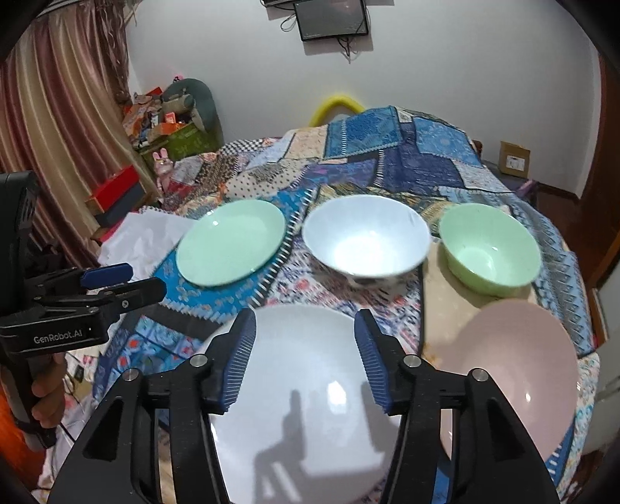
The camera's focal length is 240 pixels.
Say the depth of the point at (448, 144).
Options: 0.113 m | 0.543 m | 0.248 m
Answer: 0.543 m
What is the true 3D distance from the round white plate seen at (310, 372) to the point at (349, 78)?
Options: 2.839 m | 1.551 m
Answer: 1.551 m
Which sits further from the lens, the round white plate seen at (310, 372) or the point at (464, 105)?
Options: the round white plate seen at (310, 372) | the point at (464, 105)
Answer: the point at (464, 105)
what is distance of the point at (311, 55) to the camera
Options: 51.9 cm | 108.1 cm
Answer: 108.1 cm
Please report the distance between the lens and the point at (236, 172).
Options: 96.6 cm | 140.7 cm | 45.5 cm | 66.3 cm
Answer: 96.6 cm
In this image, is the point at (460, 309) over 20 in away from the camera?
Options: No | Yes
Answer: No
